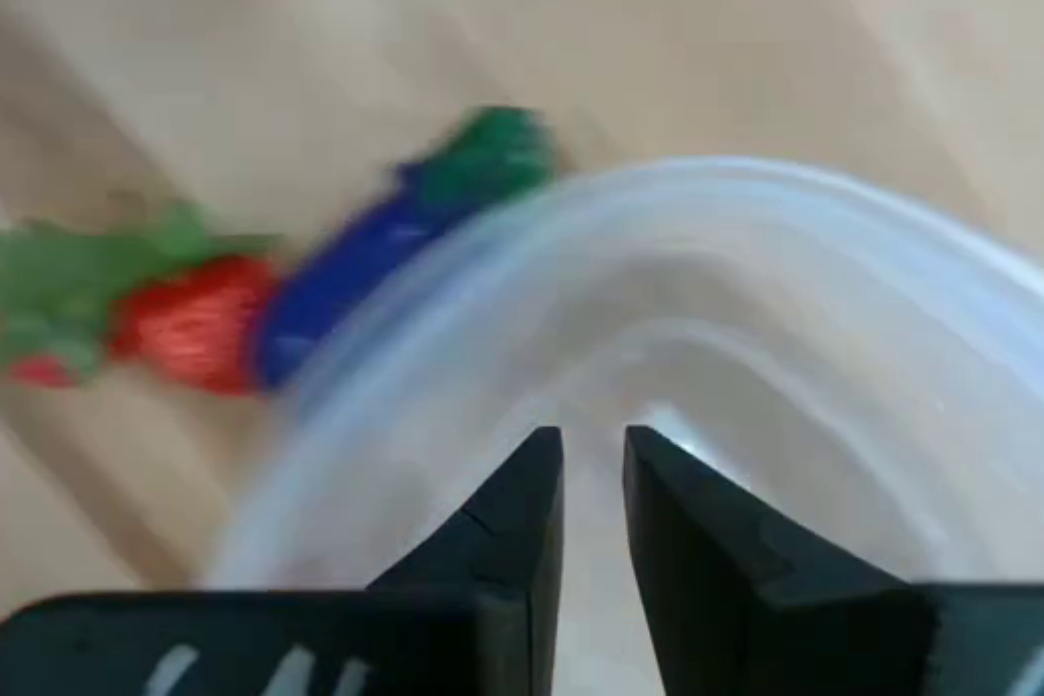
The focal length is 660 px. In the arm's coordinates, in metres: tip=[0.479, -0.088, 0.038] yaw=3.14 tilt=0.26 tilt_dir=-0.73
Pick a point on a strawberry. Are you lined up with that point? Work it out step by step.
Strawberry: pixel (188, 318)
Going straight down, the gripper lands at: (618, 397)
Error right in the picture ≈ -0.082 m
Error up in the picture ≈ 0.020 m
Picture right, in the arm's axes = (cos(yaw), sin(yaw)) = (cos(3.14), sin(3.14)) = (-1.000, 0.002)
Picture up, in the arm's axes = (-sin(yaw), cos(yaw)) = (-0.002, -1.000)
Move = error right × picture right + error up × picture up = -0.082 × (-1.000, 0.002) + 0.020 × (-0.002, -1.000) = (0.082, -0.020) m
New position = tip + move = (0.479, -0.088) + (0.082, -0.020) = (0.561, -0.108) m
Length of the move = √(0.082² + (-0.020)²) = 0.084 m
Lined up (within 0.02 m)? 0.084 ≥ 0.02, so no
